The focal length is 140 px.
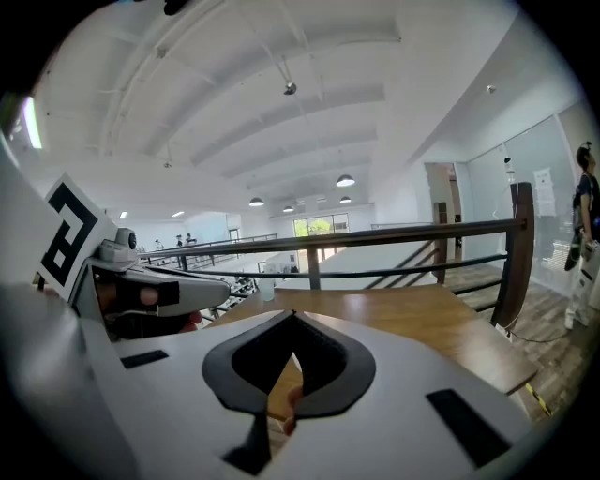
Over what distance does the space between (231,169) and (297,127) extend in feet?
7.678

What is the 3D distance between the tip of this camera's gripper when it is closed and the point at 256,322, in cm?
3.1

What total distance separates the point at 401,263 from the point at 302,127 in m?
3.566

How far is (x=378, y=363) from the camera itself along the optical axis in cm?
4.4

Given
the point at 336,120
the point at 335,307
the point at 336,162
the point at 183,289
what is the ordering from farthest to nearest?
the point at 336,162 → the point at 336,120 → the point at 335,307 → the point at 183,289

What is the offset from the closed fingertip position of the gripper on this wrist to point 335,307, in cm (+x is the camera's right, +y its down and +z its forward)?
(16.2, 21.9, 42.9)

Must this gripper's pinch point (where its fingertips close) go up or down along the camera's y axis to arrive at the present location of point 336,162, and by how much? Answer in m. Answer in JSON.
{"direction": "up", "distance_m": 2.583}

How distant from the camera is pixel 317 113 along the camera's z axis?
99.34 inches

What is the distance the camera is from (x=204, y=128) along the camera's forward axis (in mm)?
2235

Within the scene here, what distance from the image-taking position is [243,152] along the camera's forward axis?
3352 millimetres

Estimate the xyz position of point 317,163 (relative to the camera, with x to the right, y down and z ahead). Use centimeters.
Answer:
(66.6, -252.4, 425.4)

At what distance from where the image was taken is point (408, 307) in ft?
1.393

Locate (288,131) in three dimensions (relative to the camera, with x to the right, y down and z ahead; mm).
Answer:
(-208, -2676, 2963)

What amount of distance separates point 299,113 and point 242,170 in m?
2.437

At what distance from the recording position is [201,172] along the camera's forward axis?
3.437 m

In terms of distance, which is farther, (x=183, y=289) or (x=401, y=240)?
(x=401, y=240)

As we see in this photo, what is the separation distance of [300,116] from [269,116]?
2.239 feet

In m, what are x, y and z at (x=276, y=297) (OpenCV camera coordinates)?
(-0.107, 0.291, 0.699)

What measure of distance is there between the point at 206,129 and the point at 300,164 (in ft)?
9.444

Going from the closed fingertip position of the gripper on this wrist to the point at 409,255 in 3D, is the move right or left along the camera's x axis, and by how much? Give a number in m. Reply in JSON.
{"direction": "right", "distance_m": 1.675}

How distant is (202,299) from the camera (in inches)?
3.50

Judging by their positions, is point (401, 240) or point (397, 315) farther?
point (401, 240)

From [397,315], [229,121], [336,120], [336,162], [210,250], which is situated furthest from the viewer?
[336,162]

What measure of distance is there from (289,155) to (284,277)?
4070 mm

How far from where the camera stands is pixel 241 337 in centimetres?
6.4

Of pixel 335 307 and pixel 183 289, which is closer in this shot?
pixel 183 289

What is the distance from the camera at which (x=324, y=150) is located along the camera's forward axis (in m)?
3.747
